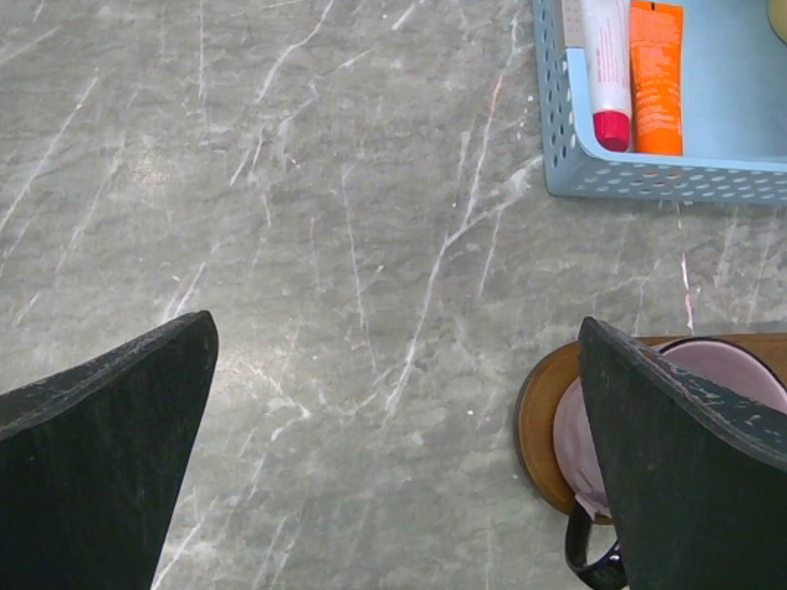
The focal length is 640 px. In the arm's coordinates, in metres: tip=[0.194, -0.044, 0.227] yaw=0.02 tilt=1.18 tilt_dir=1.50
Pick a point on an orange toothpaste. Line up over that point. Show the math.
Orange toothpaste: at (653, 16)
Going straight down, the gripper lands at: (327, 393)
Error right in the picture ~ 0.215 m
Error up in the picture ~ 0.265 m
Picture right, in the arm's axes = (cos(yaw), sin(yaw)) = (cos(0.02), sin(0.02)) = (1.000, 0.020)
Picture up, in the arm's axes = (-sin(yaw), cos(yaw)) = (-0.020, 1.000)
Move = error right * picture right + error up * picture up = 0.215 * (1.000, 0.020) + 0.265 * (-0.020, 1.000) = (0.210, 0.269) m
New position = tip + move = (0.194, -0.044) + (0.210, 0.269) = (0.404, 0.225) m
Length of the move = sqrt(0.210**2 + 0.269**2) = 0.341 m
Lined up before moving (within 0.02 m)? 0.341 >= 0.02, so no
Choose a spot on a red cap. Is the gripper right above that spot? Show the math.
Red cap: at (611, 119)
Going straight down, the gripper lands at: (327, 393)
Error right in the picture ~ 0.166 m
Error up in the picture ~ 0.171 m
Picture right, in the arm's axes = (cos(yaw), sin(yaw)) = (cos(0.02), sin(0.02)) = (1.000, 0.020)
Picture up, in the arm's axes = (-sin(yaw), cos(yaw)) = (-0.020, 1.000)
Move = error right * picture right + error up * picture up = 0.166 * (1.000, 0.020) + 0.171 * (-0.020, 1.000) = (0.163, 0.174) m
New position = tip + move = (0.194, -0.044) + (0.163, 0.174) = (0.357, 0.130) m
Length of the move = sqrt(0.163**2 + 0.174**2) = 0.238 m
Lined up (within 0.02 m)? 0.238 >= 0.02, so no
